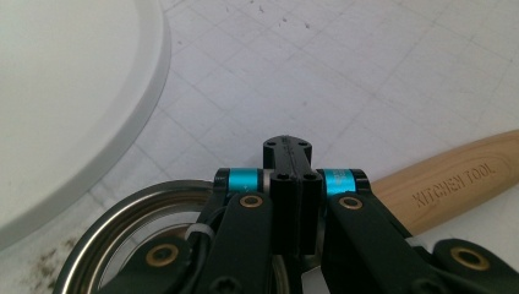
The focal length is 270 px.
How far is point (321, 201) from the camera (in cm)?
7.3
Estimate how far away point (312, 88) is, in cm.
13.5
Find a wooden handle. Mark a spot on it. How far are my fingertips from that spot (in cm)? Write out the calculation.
Where the fingertips would meet: pixel (283, 161), depth ≈ 11.2 cm
Wooden handle: pixel (440, 186), depth ≈ 10.3 cm
Ahead = object depth - fingertip depth = 10.3 - 11.2 = -0.9 cm
Right of the fingertips ≈ 6.0 cm
Down from the fingertips ≈ 0.9 cm
Total distance = sqrt(ahead^2 + right^2 + down^2) = sqrt((-0.9)^2 + 6.0^2 + 0.9^2) = 6.1 cm
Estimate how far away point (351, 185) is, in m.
0.07
